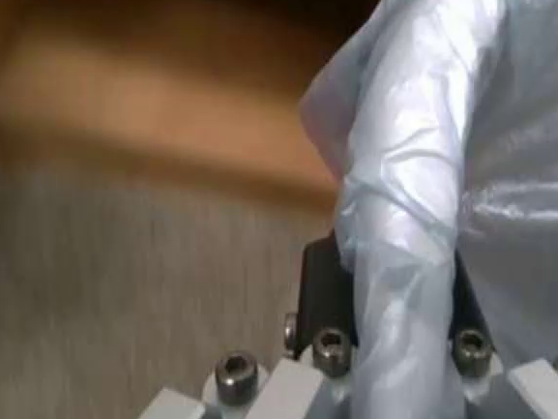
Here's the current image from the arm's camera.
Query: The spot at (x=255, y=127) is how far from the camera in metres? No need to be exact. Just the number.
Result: 0.53
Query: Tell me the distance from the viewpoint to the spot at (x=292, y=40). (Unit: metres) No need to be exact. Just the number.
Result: 0.61
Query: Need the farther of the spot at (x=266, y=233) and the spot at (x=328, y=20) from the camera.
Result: spot at (x=328, y=20)
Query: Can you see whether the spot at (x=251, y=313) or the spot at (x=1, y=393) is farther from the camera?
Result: spot at (x=251, y=313)
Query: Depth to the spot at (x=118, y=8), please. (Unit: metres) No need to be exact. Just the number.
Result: 0.57
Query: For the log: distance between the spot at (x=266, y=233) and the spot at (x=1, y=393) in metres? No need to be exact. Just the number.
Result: 0.27
